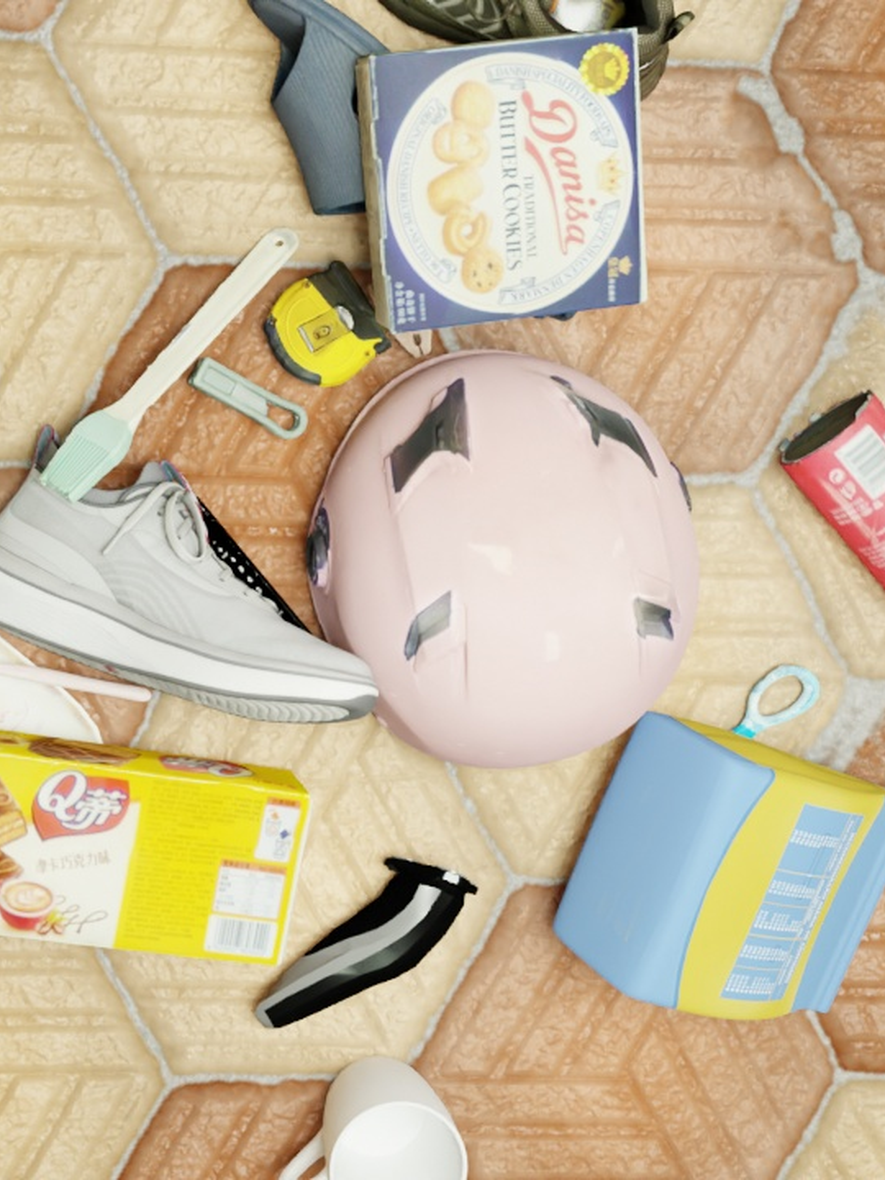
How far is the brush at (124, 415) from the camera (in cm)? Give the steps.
Opposite edges: (298, 241), (51, 490)
Physical size across the line of sight ~ 20.5 cm
Size in pixels = sqrt((298 - 51)**2 + (490 - 241)**2) = 351 px
Focal length ~ 1500 px
Distance = focal length * physical size / size in pixels = 1500 * 20.5 / 351 = 87.6 cm
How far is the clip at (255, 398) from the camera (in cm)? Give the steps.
Opposite edges: (193, 370), (304, 430)
Physical size across the line of sight ~ 7.7 cm
Size in pixels = sqrt((304 - 193)**2 + (430 - 370)**2) = 126 px
Distance = focal length * physical size / size in pixels = 1500 * 7.7 / 126 = 91.7 cm
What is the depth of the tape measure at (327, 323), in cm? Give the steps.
Opposite edges: (290, 285), (354, 375)
Physical size across the line of sight ~ 6.6 cm
Size in pixels = sqrt((354 - 290)**2 + (375 - 285)**2) = 110 px
Distance = focal length * physical size / size in pixels = 1500 * 6.6 / 110 = 90.0 cm
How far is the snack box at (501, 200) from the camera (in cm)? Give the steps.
Opposite edges: (498, 42), (498, 321)
Physical size across the line of sight ~ 15.0 cm
Size in pixels = 321 - 42 = 279 px
Distance = focal length * physical size / size in pixels = 1500 * 15.0 / 279 = 80.6 cm
